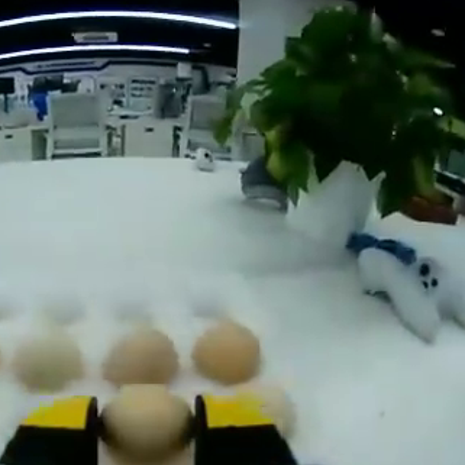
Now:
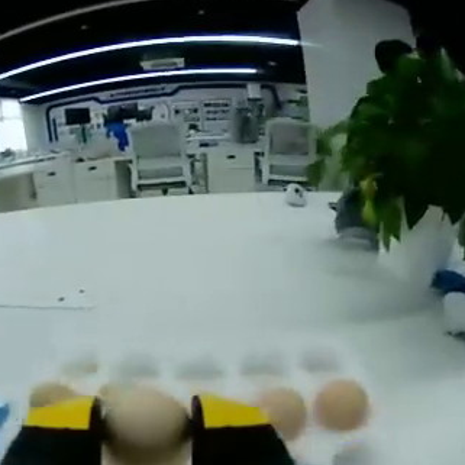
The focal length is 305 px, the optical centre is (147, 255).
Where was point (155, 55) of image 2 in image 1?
[88, 28]
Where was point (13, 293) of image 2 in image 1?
out of view
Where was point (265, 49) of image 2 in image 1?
[201, 30]
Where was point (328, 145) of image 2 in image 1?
[239, 103]
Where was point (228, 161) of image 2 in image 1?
[146, 134]
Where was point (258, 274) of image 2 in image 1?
[154, 226]
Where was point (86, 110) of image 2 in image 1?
[11, 80]
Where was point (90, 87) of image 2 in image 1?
[19, 57]
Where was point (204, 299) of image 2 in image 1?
[92, 247]
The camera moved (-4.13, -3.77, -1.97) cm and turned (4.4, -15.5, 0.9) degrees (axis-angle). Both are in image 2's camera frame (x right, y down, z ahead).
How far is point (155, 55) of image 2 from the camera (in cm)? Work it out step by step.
In image 1: (88, 28)
Lens distortion: too large to triangulate
Depth ≈ 521.8 cm
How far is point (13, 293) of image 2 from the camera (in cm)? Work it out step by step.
In image 1: out of view, so can't triangulate
Depth ≈ 45.3 cm
